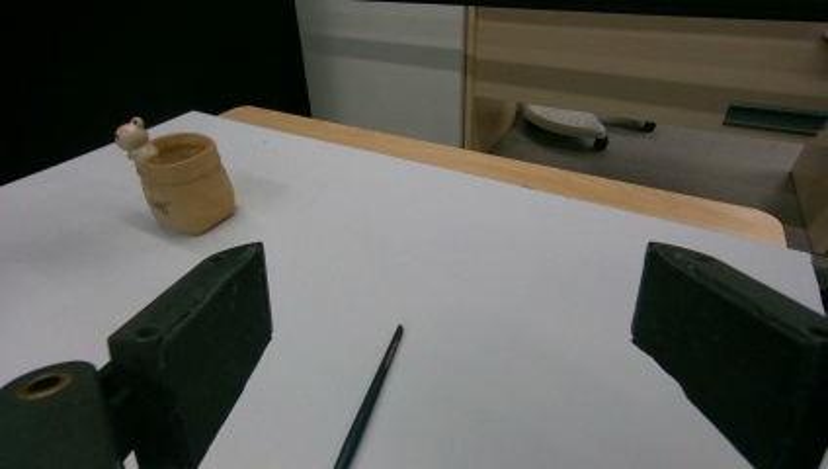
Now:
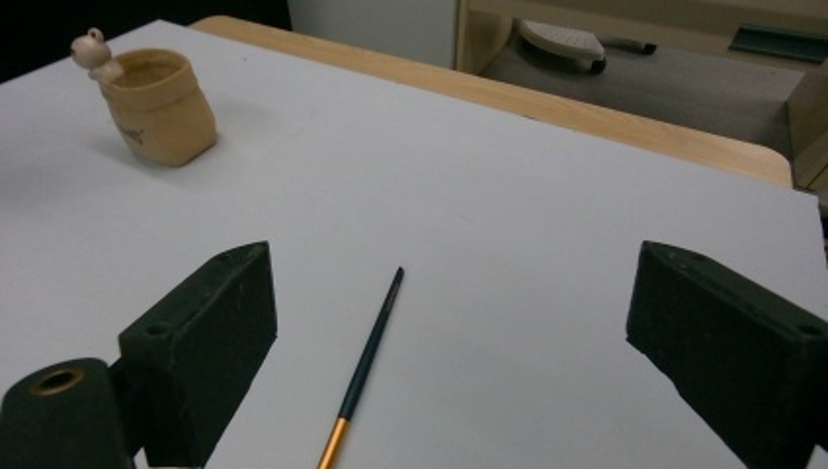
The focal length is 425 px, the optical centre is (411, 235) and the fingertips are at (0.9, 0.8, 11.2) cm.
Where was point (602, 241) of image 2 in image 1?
[598, 298]
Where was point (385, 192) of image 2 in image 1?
[387, 255]
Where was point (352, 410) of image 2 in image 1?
[348, 464]
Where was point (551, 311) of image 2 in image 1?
[548, 365]
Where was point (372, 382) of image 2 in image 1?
[368, 436]
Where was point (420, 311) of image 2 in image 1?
[418, 367]
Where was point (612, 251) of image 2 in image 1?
[608, 307]
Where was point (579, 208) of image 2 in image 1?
[574, 267]
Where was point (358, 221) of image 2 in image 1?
[360, 283]
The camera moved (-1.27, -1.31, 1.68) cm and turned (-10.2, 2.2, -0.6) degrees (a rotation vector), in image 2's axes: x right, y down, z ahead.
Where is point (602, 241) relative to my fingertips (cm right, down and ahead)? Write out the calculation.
Match in image 1: (598, 298)
Lens distortion: small
Corrected for the turn = (598, 298) rotated by (10.2, -2.2, 0.6) degrees = (577, 223)
Shift in x = 577 - 602 = -25 px
Pixels from centre = 577 - 411 = 166 px
Depth = (focal length * move right - pixels from centre * move ahead) / shift = (425 * (-1.27) - 166 * 1.68) / (-25) = (-539.75 - 278.88) / (-25) = -818.63 / (-25) = 32.7 cm
Right of the camera = (x - centre x) * depth / focal length = (602 - 411) * 32.7 / 425 = 14.7 cm
Down from the camera = (y - centre y) * depth / focal length = (241 - 235) * 32.7 / 425 = 0.5 cm
From the fingertips = (right, down, depth) - fingertips = (14.7, 0.5, 32.7) - (0.9, 0.8, 11.2) = (13.8, -0.3, 21.5) cm
Between the fingers? no
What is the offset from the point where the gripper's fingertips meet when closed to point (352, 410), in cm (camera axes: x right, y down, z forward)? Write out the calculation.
Match in image 1: (348, 464)
Lens distortion: small
Corrected for the turn = (348, 464) rotated by (10.2, -2.2, 0.6) degrees = (335, 374)
Shift in y = 374 - 410 = -36 px
Pixels from centre = 374 - 235 = 139 px
Depth = (focal length * move down - pixels from centre * move ahead) / shift = (425 * (-1.31) - 139 * 1.68) / (-36) = (-556.75 - 233.52) / (-36) = -790.27 / (-36) = 22.0 cm
Right of the camera = (x - centre x) * depth / focal length = (352 - 411) * 22.0 / 425 = -3.1 cm
Down from the camera = (y - centre y) * depth / focal length = (410 - 235) * 22.0 / 425 = 9.1 cm
From the fingertips = (right, down, depth) - fingertips = (-3.1, 9.1, 22.0) - (0.9, 0.8, 11.2) = (-4.0, 8.3, 10.8) cm
Between the fingers? no
